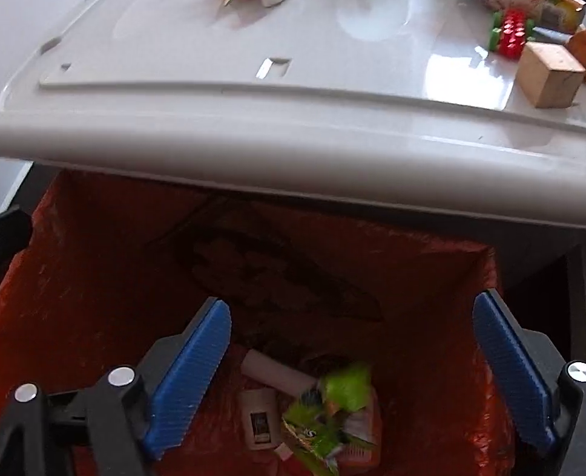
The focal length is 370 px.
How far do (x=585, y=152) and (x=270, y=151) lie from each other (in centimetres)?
20.5

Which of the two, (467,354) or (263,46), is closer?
(467,354)

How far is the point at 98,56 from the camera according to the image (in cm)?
28.8

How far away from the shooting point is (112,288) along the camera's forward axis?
14.17 inches

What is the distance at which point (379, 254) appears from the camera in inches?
9.63

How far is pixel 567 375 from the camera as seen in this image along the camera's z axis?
0.061 m

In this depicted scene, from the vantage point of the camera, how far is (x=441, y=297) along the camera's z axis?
25.4 cm

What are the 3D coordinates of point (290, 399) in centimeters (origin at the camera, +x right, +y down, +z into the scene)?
(-0.8, 20.2, 43.7)

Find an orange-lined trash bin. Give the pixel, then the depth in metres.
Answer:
[65,268], 0.293 metres

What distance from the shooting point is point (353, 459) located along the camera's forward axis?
377 mm

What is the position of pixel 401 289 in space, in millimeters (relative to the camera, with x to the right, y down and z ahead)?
(79, 39, 266)

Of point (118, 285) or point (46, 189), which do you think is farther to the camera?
point (118, 285)

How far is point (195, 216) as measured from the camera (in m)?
0.280

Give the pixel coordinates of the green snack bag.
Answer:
(331,420)

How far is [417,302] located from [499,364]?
0.189 metres

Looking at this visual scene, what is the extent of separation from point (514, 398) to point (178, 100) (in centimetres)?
25.3

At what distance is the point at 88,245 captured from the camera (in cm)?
32.0

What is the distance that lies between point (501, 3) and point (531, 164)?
7.80 inches

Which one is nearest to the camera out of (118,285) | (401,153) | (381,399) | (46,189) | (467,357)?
(401,153)
